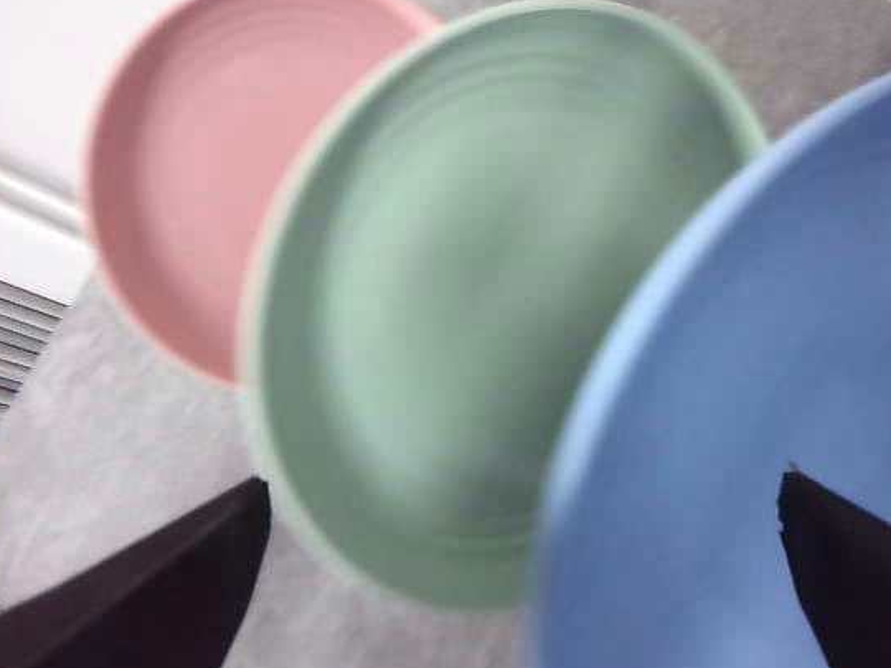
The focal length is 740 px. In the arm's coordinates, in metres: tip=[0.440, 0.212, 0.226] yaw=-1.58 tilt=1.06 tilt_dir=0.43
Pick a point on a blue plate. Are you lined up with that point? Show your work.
Blue plate: at (824, 408)
Spot straight below the gripper: (860, 642)
Gap right in the image ~ 0.034 m (measured in the arm's xy plane; from this camera angle, the point appears left of the landing spot)
Gap up in the image ~ 0.031 m
Image right, in the arm's axes = (cos(yaw), sin(yaw)) = (cos(-1.58), sin(-1.58)) = (-0.009, -1.000)
Image up, in the arm's axes = (-sin(yaw), cos(yaw)) = (1.000, -0.009)
Move = gap right * image right + gap up * image up = 0.034 * (-0.009, -1.000) + 0.031 * (1.000, -0.009) = (0.031, -0.034) m
Goal = tip + move = (0.440, 0.212) + (0.031, -0.034) = (0.471, 0.178) m
Length of the move = sqrt(0.031**2 + (-0.034)**2) = 0.046 m
Lined up (within 0.02 m)? 0.046 >= 0.02, so no
